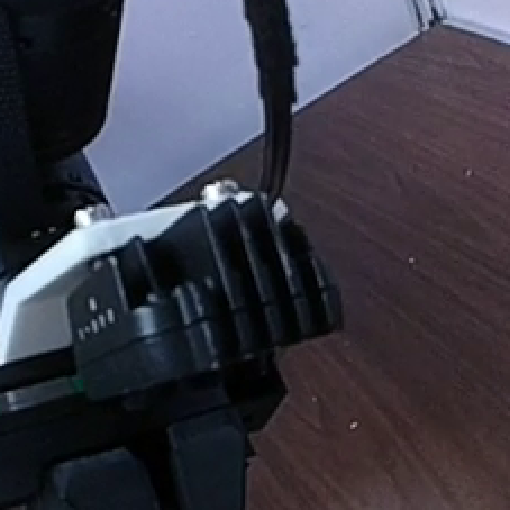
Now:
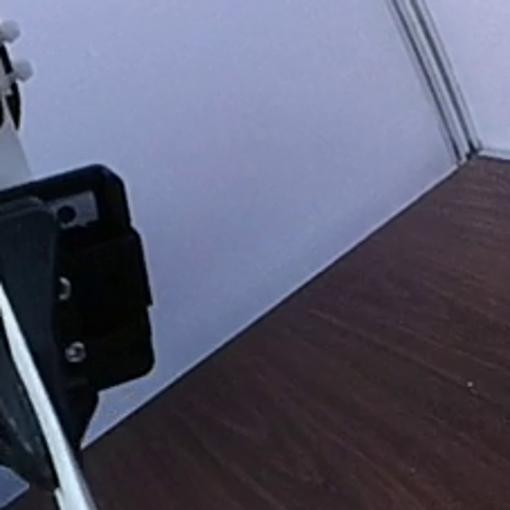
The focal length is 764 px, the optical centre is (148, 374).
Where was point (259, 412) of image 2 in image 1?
hidden
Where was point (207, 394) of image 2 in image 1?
hidden
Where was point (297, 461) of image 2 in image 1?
hidden
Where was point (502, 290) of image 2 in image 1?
[452, 166]
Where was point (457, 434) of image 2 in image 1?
[394, 311]
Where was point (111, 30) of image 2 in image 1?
out of view
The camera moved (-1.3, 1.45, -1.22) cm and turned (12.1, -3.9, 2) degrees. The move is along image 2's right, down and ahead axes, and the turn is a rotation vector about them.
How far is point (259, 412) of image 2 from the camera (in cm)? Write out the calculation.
Match in image 1: hidden, so can't triangulate
Depth ≈ 66.7 cm
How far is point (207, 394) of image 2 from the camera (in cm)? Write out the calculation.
Match in image 1: hidden, so can't triangulate
Depth ≈ 72.7 cm
